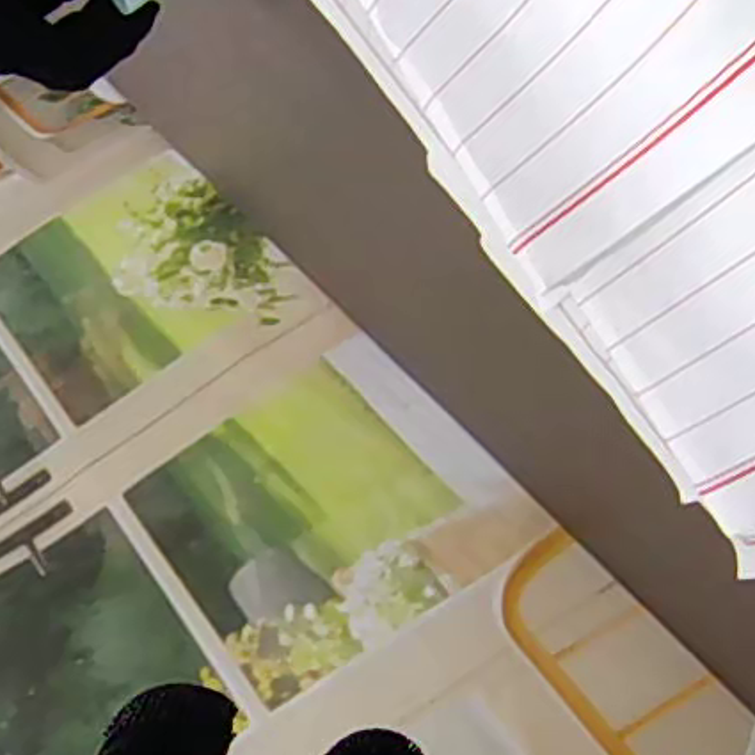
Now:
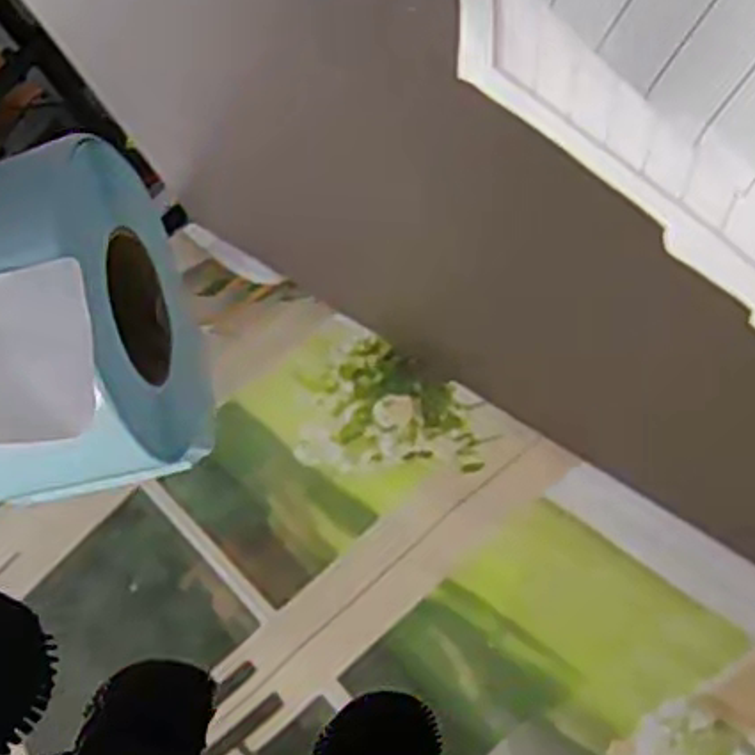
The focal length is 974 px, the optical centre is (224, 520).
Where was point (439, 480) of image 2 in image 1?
[239, 328]
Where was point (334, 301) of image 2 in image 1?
[169, 136]
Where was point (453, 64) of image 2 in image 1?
out of view
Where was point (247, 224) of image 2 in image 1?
hidden
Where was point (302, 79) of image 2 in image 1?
out of view
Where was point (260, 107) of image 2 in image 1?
out of view
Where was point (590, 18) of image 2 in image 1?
out of view
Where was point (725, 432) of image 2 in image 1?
[462, 328]
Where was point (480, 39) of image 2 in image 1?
out of view
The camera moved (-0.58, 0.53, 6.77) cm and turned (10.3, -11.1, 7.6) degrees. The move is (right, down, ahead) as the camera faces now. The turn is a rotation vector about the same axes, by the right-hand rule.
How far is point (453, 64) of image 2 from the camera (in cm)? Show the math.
Match in image 1: out of view, so can't triangulate
Estimated depth ≈ 36.9 cm
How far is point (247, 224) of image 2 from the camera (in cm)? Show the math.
Match in image 1: hidden, so can't triangulate
Estimated depth ≈ 89.0 cm
